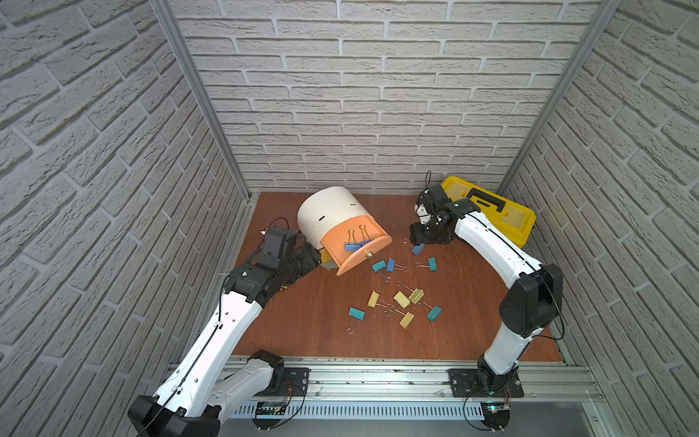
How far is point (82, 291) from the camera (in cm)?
52.0
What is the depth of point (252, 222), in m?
1.135
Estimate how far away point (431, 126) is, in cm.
100.3
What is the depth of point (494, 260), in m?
0.537
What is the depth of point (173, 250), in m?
0.775
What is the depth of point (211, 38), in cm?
78.3
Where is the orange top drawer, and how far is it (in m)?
(335, 243), 0.843 m
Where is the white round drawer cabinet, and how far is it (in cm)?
(327, 207), 90.3 cm
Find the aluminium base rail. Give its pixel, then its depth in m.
(380, 380), 0.773 m
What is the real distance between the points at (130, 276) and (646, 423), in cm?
127.9
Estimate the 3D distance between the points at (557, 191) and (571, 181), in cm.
6.2
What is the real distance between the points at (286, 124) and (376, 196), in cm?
49.9
